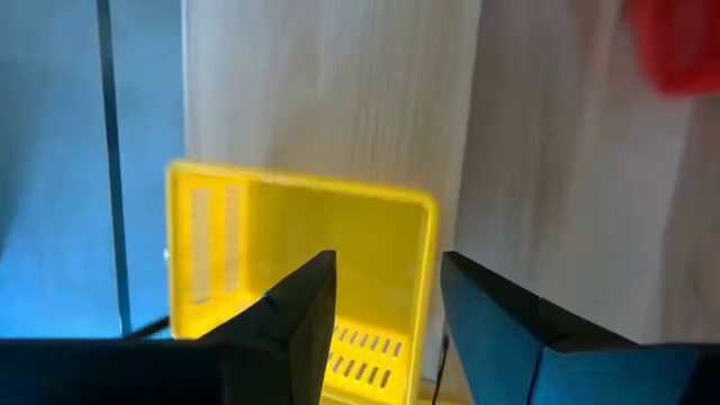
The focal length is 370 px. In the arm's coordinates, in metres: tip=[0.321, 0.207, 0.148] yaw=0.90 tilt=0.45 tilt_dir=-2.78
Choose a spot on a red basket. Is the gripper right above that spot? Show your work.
Red basket: at (676, 24)
Where the gripper would land: (436, 232)
Offset right in the image ≈ 0.109 m
Offset up in the image ≈ 0.104 m
Image right, in the arm's axes = (cos(yaw), sin(yaw)) = (cos(0.90), sin(0.90)) = (0.622, 0.783)
Image up, in the arm's axes = (-sin(yaw), cos(yaw)) = (-0.783, 0.622)
Move = offset right × image right + offset up × image up = 0.109 × (0.622, 0.783) + 0.104 × (-0.783, 0.622) = (-0.014, 0.150) m
Goal = tip + move = (0.321, 0.207) + (-0.014, 0.150) = (0.307, 0.357) m
Distance to move = √((-0.014)² + 0.150²) = 0.151 m
Lined up (within 0.02 m)? 0.151 ≥ 0.02, so no
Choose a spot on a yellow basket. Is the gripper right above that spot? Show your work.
Yellow basket: at (255, 218)
Where the gripper would land: (436, 232)
Offset right in the image ≈ -0.134 m
Offset up in the image ≈ -0.008 m (as if seen from straight overhead; perspective puts the point's pixel above the landing spot)
Image right, in the arm's axes = (cos(yaw), sin(yaw)) = (cos(0.90), sin(0.90)) = (0.622, 0.783)
Image up, in the arm's axes = (-sin(yaw), cos(yaw)) = (-0.783, 0.622)
Move = offset right × image right + offset up × image up = -0.134 × (0.622, 0.783) + (-0.008) × (-0.783, 0.622) = (-0.077, -0.110) m
Goal = tip + move = (0.321, 0.207) + (-0.077, -0.110) = (0.244, 0.097) m
Distance to move = √((-0.077)² + (-0.110)²) = 0.134 m
Lined up (within 0.02 m)? 0.134 ≥ 0.02, so no
